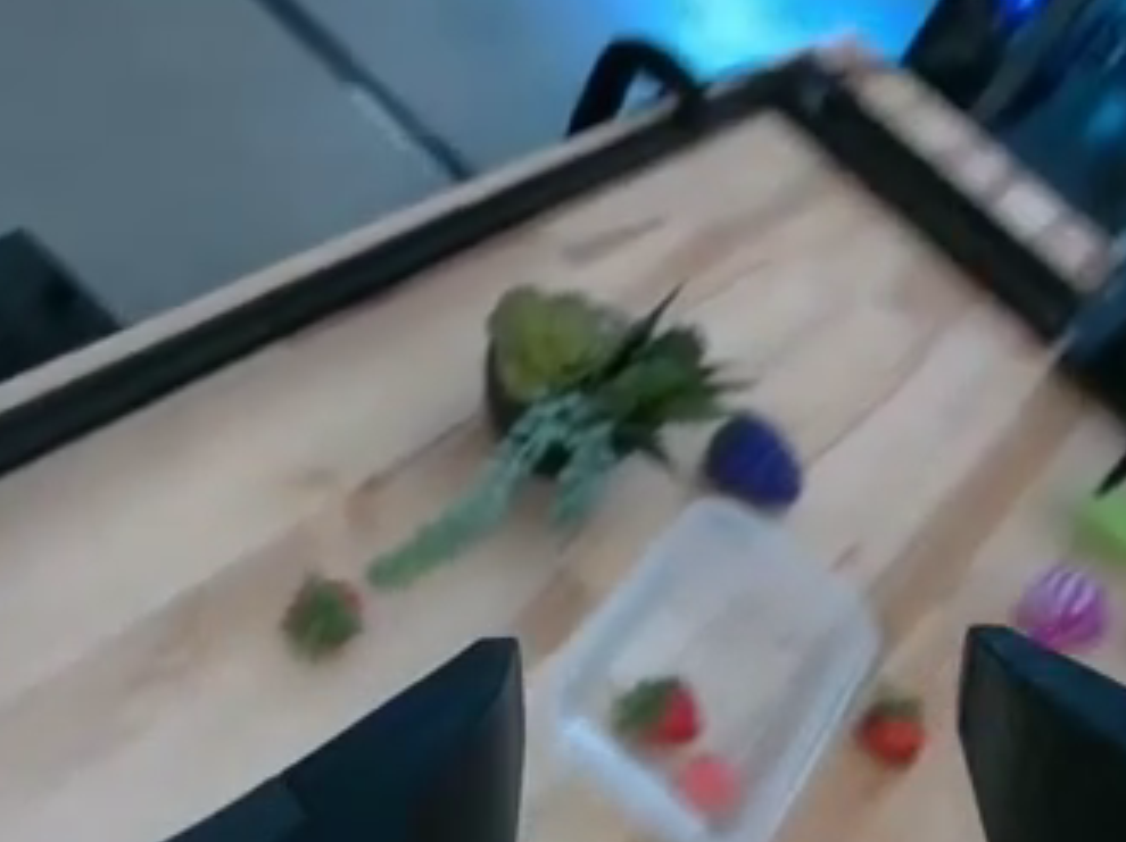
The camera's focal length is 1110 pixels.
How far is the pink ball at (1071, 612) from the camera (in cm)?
64.0
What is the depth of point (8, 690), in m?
0.453
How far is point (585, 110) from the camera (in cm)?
87.4
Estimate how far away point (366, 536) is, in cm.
55.6
